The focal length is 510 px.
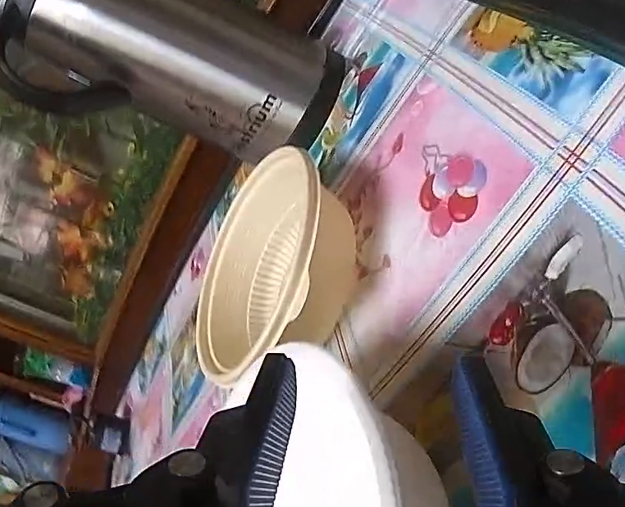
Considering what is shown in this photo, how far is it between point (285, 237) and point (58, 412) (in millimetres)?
1769

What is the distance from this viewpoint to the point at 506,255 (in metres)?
0.180

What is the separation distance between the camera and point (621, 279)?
0.433 feet

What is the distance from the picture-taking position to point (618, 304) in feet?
0.427

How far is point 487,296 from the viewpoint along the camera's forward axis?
7.14 inches

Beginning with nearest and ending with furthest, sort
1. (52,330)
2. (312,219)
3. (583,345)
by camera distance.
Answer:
1. (583,345)
2. (312,219)
3. (52,330)

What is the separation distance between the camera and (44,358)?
1492 millimetres

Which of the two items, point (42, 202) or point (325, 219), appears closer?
point (325, 219)

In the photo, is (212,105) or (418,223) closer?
(418,223)

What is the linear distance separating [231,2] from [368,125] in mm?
163

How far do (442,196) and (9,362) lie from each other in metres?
1.808

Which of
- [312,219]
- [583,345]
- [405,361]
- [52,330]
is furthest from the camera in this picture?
[52,330]

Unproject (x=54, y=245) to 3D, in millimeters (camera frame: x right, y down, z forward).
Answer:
(-775, -19, 1372)

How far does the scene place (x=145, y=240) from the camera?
1.344m

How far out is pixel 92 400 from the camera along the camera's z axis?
1546mm

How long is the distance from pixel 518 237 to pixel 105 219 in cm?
136.4

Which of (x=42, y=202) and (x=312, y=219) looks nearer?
(x=312, y=219)

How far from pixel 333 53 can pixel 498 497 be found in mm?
390

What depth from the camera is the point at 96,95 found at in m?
0.325

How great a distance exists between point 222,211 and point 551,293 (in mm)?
446

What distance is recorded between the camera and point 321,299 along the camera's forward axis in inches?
9.76

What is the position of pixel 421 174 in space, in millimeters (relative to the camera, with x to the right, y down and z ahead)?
(55, -40, 248)

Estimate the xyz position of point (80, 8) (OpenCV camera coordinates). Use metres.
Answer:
(-0.176, -0.177, 0.313)
